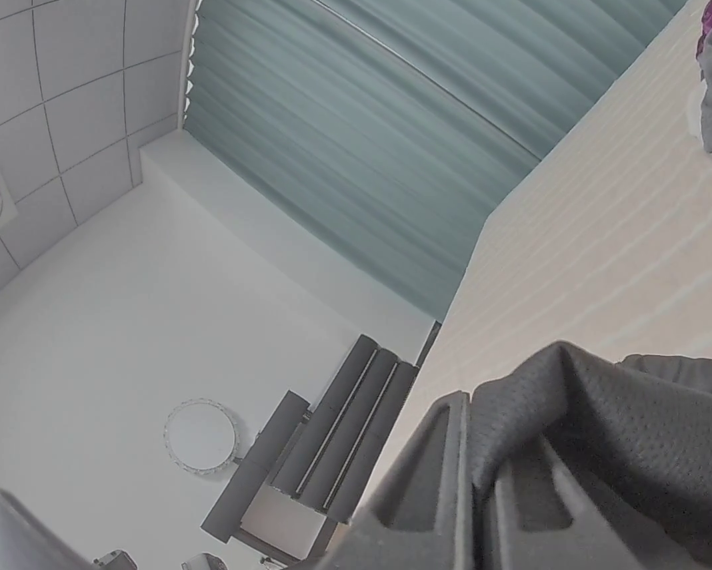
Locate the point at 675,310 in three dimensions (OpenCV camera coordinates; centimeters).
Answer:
(33.9, 4.4, 27.4)

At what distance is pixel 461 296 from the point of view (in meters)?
1.20

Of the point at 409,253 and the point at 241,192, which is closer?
the point at 409,253

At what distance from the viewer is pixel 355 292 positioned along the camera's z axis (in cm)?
279.1

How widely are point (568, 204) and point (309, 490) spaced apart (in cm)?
214.1

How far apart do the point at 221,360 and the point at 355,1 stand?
245.1 cm

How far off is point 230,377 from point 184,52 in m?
2.41

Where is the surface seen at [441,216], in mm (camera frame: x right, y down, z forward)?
(533, -428, 2122)

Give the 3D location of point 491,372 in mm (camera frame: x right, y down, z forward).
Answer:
(254, 177, 639)

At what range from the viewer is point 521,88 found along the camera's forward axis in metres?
1.34

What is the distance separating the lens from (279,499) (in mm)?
2195

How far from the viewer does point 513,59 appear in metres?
1.26

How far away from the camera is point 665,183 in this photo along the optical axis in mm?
379

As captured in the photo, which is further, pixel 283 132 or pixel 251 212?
pixel 251 212

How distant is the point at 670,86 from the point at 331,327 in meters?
2.57

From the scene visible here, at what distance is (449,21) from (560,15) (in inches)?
20.91

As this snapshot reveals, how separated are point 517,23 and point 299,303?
7.736 ft

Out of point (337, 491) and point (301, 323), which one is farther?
point (301, 323)

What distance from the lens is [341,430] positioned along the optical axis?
7.481 ft

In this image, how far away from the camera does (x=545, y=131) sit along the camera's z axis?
1412mm

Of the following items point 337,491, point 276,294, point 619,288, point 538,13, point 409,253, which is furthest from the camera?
point 276,294

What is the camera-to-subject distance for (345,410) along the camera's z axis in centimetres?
237.1

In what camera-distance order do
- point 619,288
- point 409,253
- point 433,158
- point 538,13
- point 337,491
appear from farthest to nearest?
point 409,253 → point 337,491 → point 433,158 → point 538,13 → point 619,288
